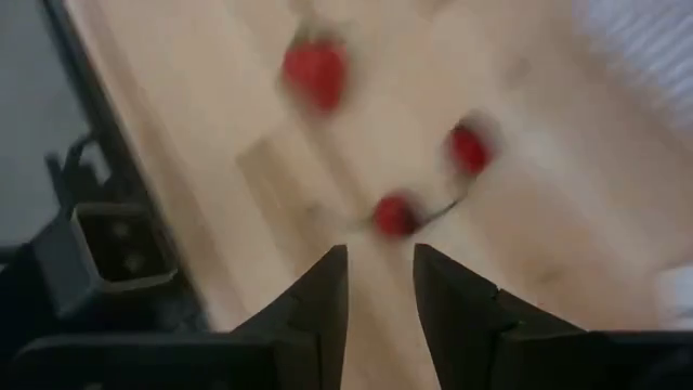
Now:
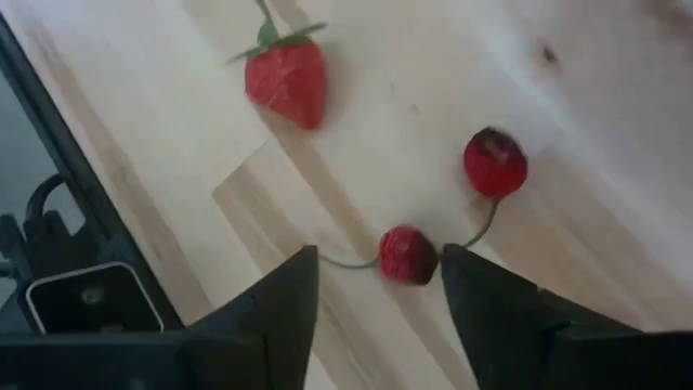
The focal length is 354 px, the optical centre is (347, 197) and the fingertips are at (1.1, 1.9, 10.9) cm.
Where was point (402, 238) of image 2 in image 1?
[392, 206]
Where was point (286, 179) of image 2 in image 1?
[301, 151]
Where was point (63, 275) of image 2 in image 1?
[98, 208]
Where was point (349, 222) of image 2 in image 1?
[350, 189]
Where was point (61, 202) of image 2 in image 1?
[92, 154]
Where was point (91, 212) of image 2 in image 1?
[117, 168]
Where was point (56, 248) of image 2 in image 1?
[90, 188]
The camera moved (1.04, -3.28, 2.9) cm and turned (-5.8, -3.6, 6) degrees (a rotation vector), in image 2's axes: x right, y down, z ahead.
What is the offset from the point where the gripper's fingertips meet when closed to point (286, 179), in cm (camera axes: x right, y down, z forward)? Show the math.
Same point in image 1: (301, 151)
Lens distortion: small
Without the rotation = (301, 151) rotated by (5.8, 3.6, -6) degrees = (316, 118)
Disparity in y = 118 - 179 = -61 px
Pixels from centre = 118 - 197 = -79 px
Depth = (focal length × move down - pixels from centre × move ahead) / disparity = (354 × (-3.28) - (-79) × 2.9) / (-61) = (-1161.12 - (-229.1)) / (-61) = -932.02 / (-61) = 15.3 cm
Right of the camera = (x - centre x) × depth / focal length = (286 - 347) × 15.3 / 354 = -2.6 cm
Down from the camera = (y - centre y) × depth / focal length = (179 - 197) × 15.3 / 354 = -0.8 cm
From the fingertips = (right, down, depth) - fingertips = (-2.6, -0.8, 15.3) - (1.1, 1.9, 10.9) = (-3.7, -2.7, 4.4) cm
If I closed now, would that point be between the fingertips? no
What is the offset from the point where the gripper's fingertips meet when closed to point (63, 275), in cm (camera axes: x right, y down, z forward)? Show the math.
Same point in image 1: (98, 208)
Lens distortion: small
Without the rotation = (98, 208) rotated by (5.8, 3.6, -6) degrees = (131, 196)
Disparity in y = 196 - 275 = -79 px
Pixels from centre = 196 - 197 = -1 px
Depth = (focal length × move down - pixels from centre × move ahead) / disparity = (354 × (-3.28) - (-1) × 2.9) / (-79) = (-1161.12 - (-2.9)) / (-79) = -1158.22 / (-79) = 14.7 cm
Right of the camera ≈ -12.0 cm
Down from the camera ≈ 3.3 cm
From the fingertips = (right, down, depth) - fingertips = (-12.0, 3.3, 14.7) - (1.1, 1.9, 10.9) = (-13.1, 1.4, 3.8) cm
If I closed now, would that point be between the fingertips? no
